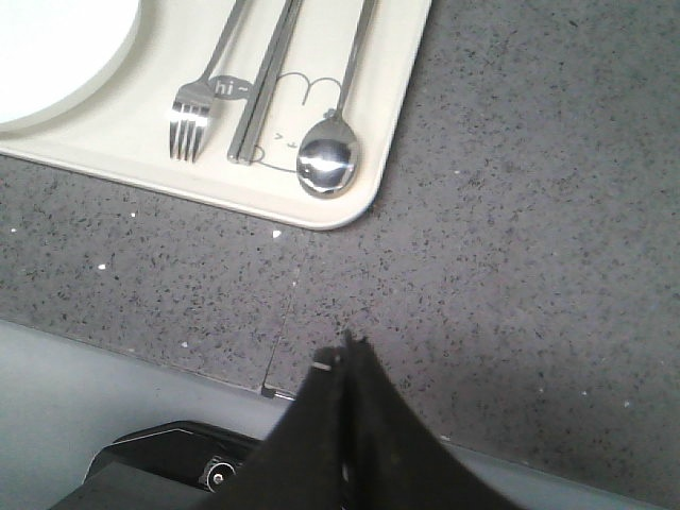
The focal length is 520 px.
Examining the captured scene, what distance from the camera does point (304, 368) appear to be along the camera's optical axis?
27.8cm

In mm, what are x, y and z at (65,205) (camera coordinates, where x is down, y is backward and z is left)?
(-23, -323, 166)

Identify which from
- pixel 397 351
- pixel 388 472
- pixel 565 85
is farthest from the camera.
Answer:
pixel 565 85

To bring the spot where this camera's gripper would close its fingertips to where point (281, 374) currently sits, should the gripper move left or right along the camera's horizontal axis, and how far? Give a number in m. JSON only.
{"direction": "left", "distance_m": 0.032}

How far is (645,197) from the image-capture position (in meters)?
0.297

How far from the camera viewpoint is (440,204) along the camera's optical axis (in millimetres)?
305

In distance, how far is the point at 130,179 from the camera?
321 millimetres

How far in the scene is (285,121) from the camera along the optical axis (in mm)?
332

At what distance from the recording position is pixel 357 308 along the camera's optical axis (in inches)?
11.29

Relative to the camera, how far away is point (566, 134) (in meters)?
0.314

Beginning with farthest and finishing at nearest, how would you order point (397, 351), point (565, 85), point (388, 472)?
1. point (565, 85)
2. point (397, 351)
3. point (388, 472)

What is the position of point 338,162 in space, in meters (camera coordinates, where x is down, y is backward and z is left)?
(-0.047, -0.307, -0.001)

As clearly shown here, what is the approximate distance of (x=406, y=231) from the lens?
30.1cm

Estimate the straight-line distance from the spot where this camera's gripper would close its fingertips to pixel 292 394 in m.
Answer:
0.166

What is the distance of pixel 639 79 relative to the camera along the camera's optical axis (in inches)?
12.76

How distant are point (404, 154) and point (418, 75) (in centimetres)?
5.8

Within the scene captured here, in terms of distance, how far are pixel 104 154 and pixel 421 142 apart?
0.198 meters

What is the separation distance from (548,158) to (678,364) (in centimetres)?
12.8

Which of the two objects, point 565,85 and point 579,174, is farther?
point 565,85

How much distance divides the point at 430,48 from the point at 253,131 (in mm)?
128

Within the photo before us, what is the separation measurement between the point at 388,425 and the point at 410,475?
0.013 metres

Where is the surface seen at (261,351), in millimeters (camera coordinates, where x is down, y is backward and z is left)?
(59, -283, 40)

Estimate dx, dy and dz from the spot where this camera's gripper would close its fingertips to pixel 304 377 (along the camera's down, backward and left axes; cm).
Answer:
(3.9, -15.9, 2.0)

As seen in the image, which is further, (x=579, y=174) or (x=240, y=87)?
(x=240, y=87)

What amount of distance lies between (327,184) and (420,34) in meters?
0.118

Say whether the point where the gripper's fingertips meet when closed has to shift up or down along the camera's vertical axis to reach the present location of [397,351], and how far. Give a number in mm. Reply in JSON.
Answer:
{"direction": "down", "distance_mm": 26}

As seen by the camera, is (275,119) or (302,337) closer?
(302,337)
